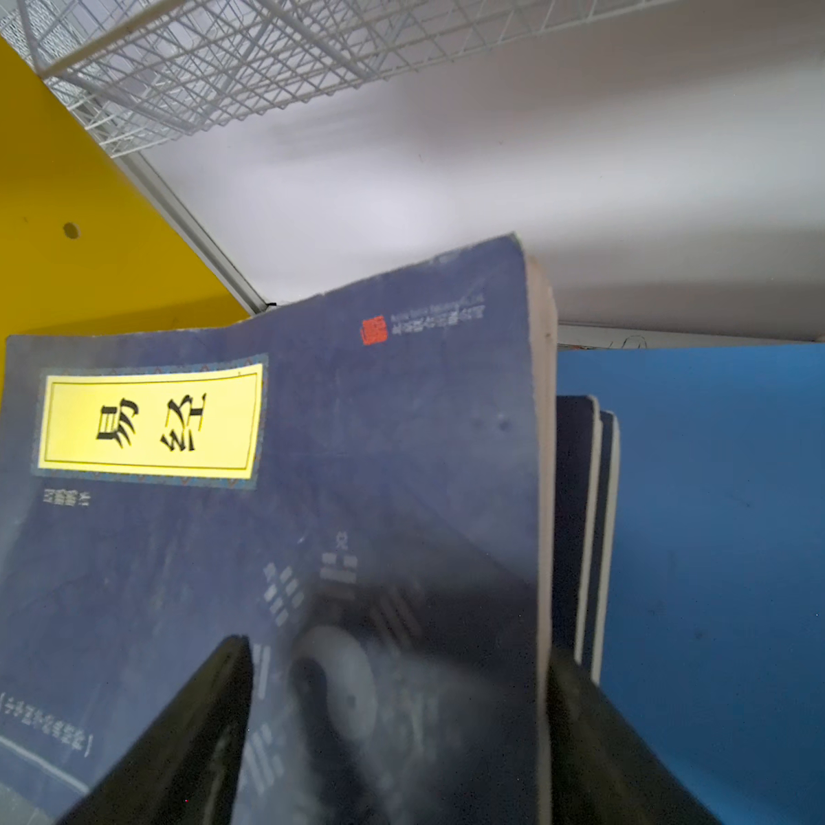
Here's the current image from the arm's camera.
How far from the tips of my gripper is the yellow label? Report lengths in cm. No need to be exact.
9 cm.
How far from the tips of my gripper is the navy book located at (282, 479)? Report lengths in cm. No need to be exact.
4 cm.
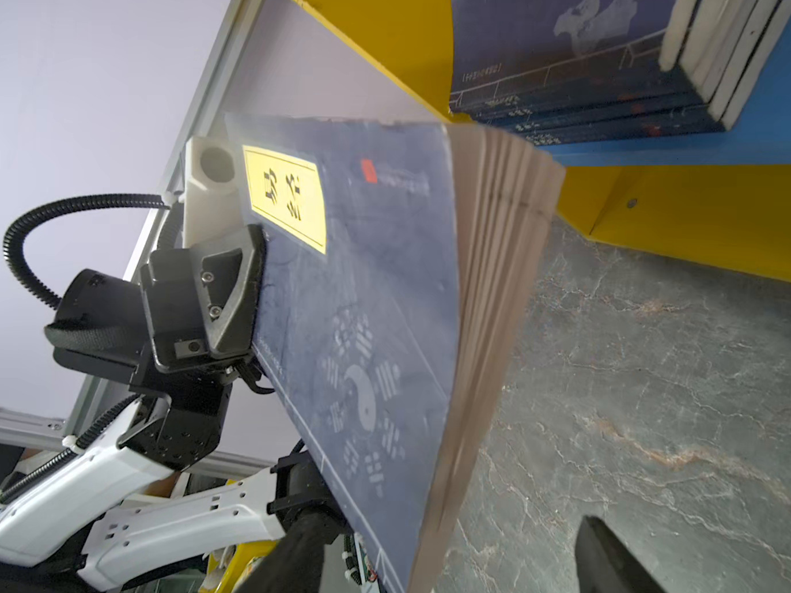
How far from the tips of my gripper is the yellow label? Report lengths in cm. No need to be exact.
15 cm.
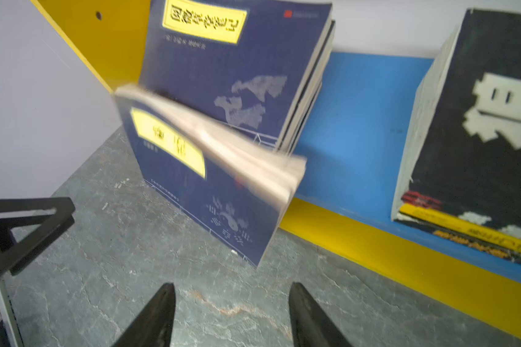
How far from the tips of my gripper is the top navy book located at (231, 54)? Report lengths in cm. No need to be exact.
19 cm.
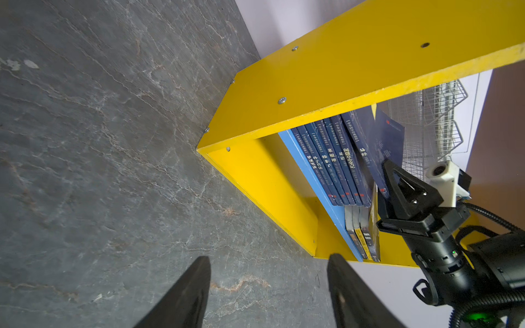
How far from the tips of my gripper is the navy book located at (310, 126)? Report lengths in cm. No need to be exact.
14 cm.
